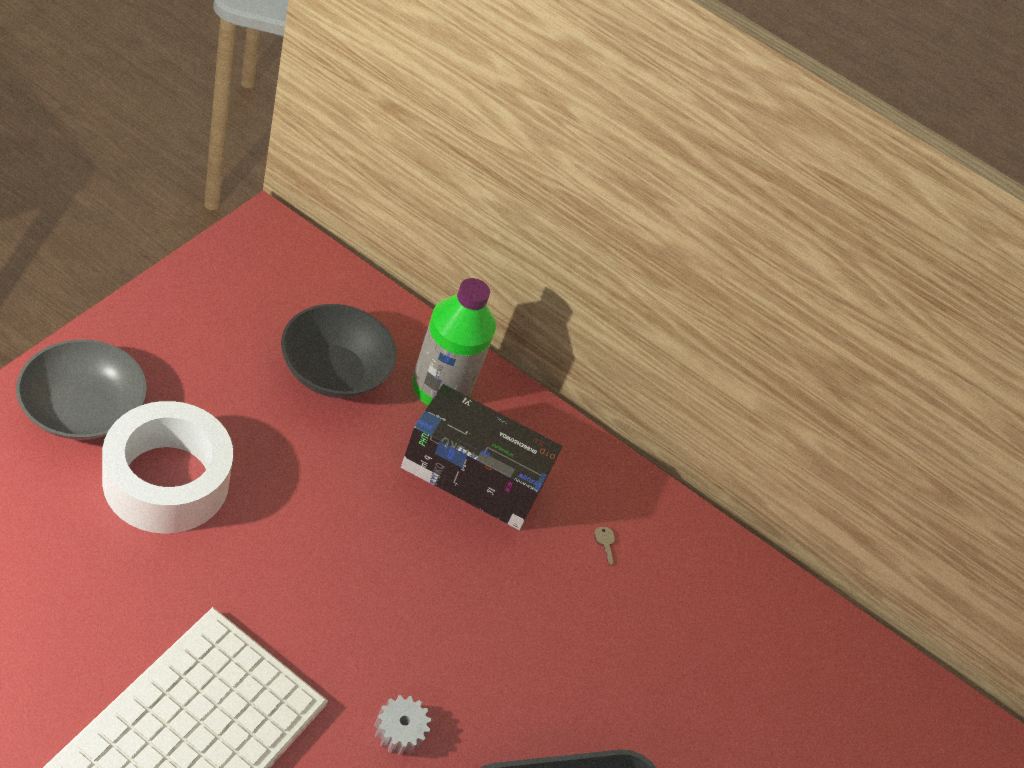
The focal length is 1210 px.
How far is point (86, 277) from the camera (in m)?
2.136
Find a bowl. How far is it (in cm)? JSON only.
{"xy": [338, 350], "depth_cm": 126.7}
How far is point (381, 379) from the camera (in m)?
1.213
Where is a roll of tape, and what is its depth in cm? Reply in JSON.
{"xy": [172, 433], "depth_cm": 113.0}
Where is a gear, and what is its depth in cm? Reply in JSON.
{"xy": [402, 725], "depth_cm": 101.6}
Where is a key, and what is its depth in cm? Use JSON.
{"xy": [605, 541], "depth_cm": 120.5}
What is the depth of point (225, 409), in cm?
119.0
